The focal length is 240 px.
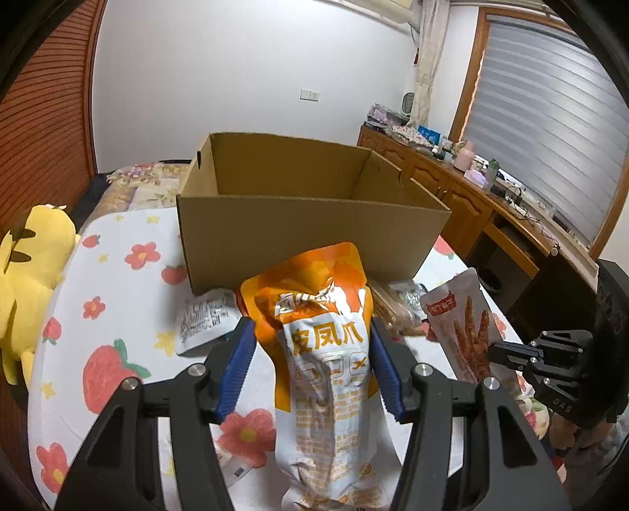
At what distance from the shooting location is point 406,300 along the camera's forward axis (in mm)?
292

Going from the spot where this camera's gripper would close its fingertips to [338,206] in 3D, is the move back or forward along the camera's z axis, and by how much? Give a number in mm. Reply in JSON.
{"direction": "forward", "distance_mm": 81}

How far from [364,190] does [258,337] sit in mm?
396

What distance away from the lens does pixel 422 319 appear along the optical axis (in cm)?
26.8

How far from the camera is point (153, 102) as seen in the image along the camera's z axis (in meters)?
1.286

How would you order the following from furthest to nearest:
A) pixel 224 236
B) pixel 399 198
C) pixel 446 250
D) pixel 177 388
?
pixel 446 250 > pixel 399 198 > pixel 224 236 > pixel 177 388

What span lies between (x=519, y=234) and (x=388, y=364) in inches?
61.69

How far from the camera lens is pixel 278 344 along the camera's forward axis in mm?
106

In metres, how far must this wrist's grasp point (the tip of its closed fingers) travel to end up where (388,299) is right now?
0.154

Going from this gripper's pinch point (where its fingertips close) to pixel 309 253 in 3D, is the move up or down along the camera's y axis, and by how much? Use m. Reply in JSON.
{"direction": "up", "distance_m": 0.039}

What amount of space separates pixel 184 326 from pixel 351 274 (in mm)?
176

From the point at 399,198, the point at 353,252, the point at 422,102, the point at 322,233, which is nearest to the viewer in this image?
the point at 353,252

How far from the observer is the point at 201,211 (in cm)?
17.8

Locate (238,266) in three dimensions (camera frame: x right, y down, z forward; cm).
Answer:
(-7.3, 0.6, 23.1)

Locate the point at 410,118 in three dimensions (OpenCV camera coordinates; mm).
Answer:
(870, -1273, 1755)

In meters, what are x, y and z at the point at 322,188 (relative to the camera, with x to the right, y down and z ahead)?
(0.020, -0.139, 0.454)

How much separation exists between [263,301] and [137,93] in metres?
2.168

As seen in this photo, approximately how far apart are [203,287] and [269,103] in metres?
1.997

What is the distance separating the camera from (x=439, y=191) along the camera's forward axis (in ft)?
4.615

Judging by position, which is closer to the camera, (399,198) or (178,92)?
(399,198)

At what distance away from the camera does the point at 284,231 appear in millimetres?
216

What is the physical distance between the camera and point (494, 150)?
1298mm

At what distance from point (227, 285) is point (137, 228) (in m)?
0.207

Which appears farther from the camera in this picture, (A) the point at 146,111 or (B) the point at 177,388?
(A) the point at 146,111

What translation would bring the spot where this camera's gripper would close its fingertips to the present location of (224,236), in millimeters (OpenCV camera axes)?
(-77, -57, 71)

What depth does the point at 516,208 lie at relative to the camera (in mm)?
1120
